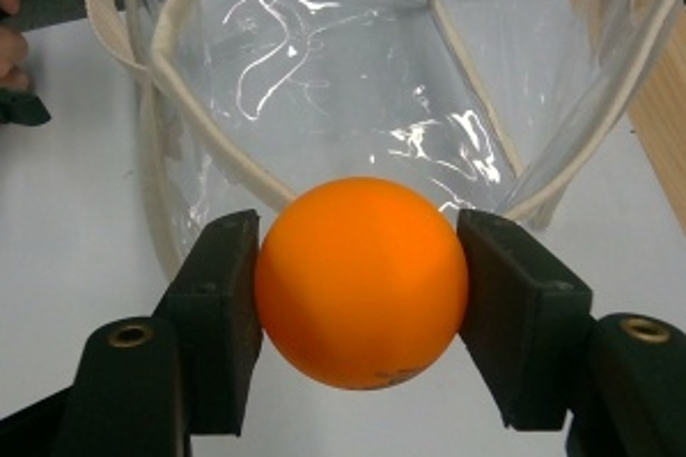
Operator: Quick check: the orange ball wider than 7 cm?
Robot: no
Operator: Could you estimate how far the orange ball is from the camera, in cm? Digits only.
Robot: 8.9
